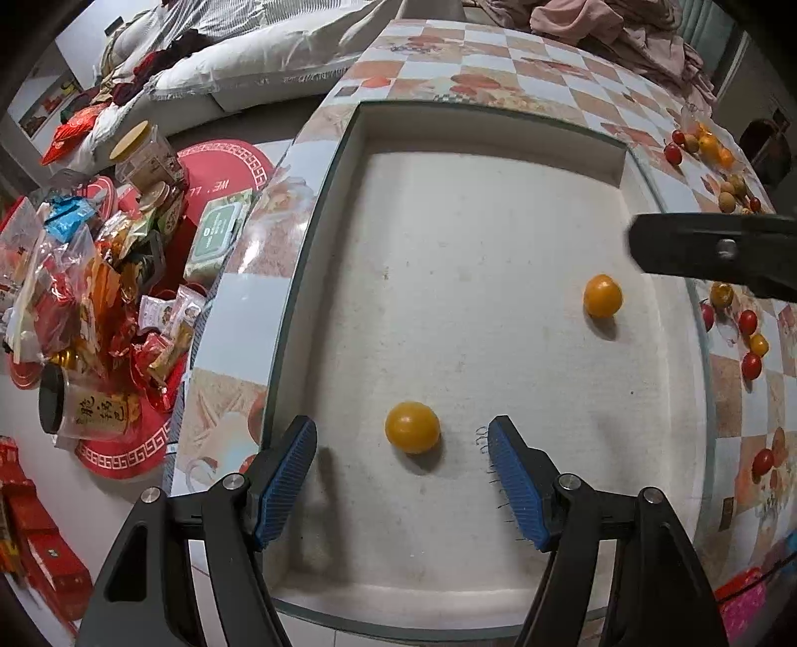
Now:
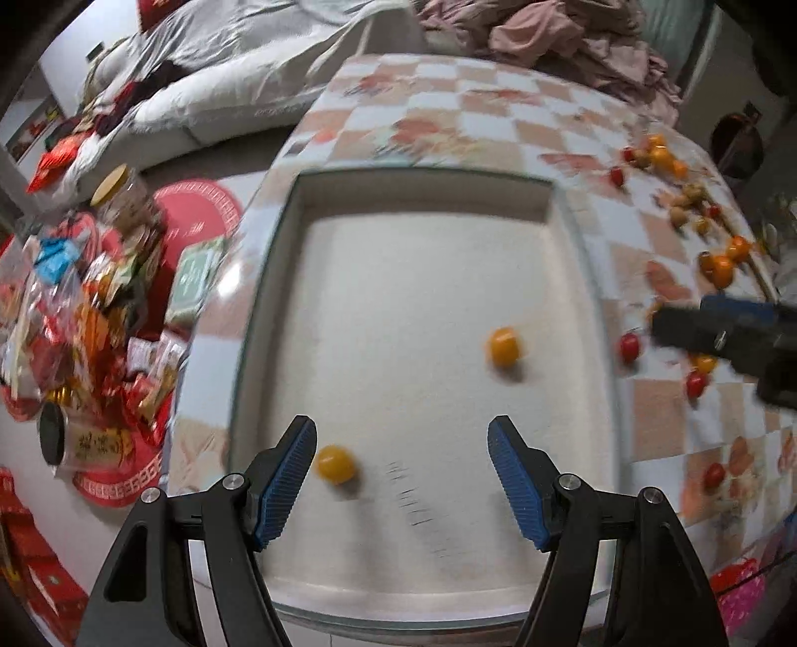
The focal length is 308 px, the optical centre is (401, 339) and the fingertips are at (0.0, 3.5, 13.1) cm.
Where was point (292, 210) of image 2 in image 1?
[354, 137]
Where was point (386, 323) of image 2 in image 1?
[467, 261]
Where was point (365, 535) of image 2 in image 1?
[439, 519]
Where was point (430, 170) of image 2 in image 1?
[506, 113]
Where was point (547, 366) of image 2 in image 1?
[637, 325]
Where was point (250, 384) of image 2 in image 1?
[299, 327]
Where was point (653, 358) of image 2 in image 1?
[717, 334]
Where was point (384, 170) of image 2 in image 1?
[457, 107]
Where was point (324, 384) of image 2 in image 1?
[392, 326]
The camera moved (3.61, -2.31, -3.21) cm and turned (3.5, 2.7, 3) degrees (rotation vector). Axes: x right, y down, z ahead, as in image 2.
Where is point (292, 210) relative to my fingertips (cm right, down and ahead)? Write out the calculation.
Match in image 1: (354, 137)
Lens distortion: too large to triangulate
Depth by eye ≈ 20.8 cm
Right of the camera ≈ -8.3 cm
Down from the camera ≈ -9.8 cm
Offset = (right, down, depth) - fingertips = (-8.3, -9.8, 20.8) - (0.0, 3.5, 13.1) = (-8.3, -13.3, 7.7) cm
Between the fingers? no
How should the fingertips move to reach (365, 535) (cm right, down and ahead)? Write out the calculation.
Match in image 1: (439, 519)
Lens distortion: too large to triangulate
Depth by eye ≈ 14.5 cm
Right of the camera ≈ -2.0 cm
Down from the camera ≈ 10.8 cm
Offset = (right, down, depth) - fingertips = (-2.0, 10.8, 14.5) - (0.0, 3.5, 13.1) = (-2.0, 7.3, 1.4) cm
Between the fingers? no
